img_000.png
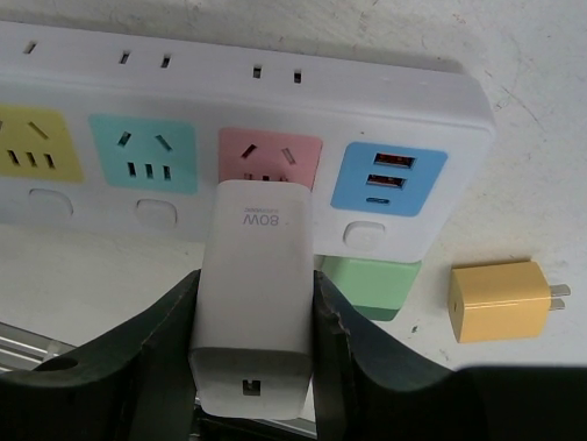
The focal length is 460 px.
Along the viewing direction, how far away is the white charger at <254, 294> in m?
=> 0.119 metres.
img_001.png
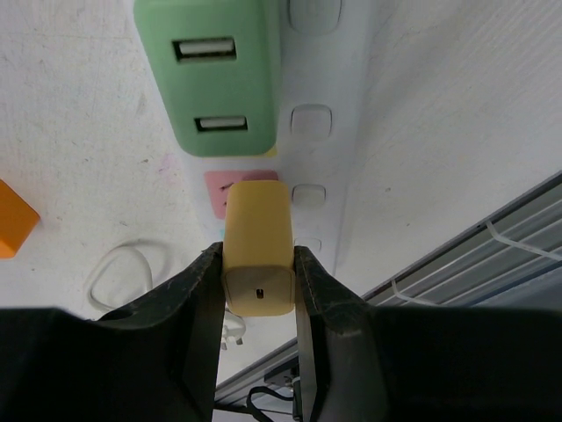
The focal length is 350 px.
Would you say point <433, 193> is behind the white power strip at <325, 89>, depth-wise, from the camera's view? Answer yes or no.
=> Yes.
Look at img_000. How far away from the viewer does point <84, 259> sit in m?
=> 0.246 metres.
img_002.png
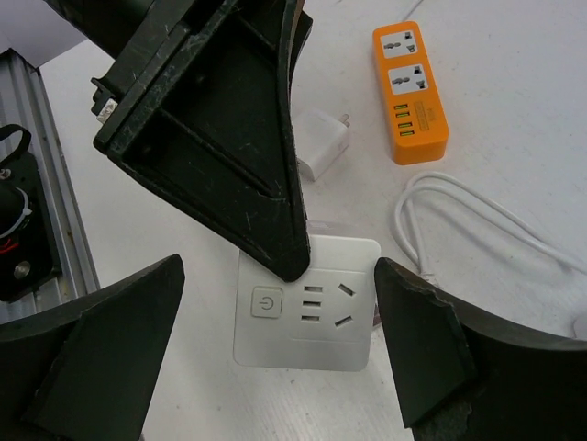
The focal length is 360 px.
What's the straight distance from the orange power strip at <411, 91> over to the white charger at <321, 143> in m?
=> 0.101 metres.
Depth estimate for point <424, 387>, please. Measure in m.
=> 0.096 metres.
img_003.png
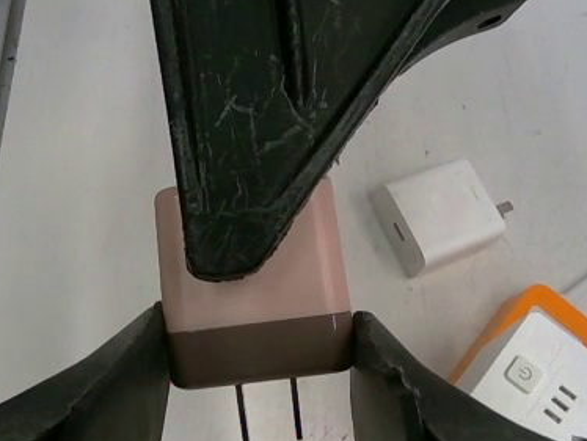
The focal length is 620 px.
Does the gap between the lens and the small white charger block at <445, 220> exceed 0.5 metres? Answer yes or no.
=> No.
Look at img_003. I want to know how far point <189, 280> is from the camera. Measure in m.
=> 0.130 metres.
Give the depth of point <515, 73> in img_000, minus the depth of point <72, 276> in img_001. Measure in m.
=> -0.132 metres.
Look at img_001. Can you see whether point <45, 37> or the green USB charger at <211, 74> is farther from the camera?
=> Point <45, 37>.
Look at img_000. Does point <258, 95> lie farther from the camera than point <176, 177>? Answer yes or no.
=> No.
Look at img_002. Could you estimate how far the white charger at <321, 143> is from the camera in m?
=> 0.345 metres.
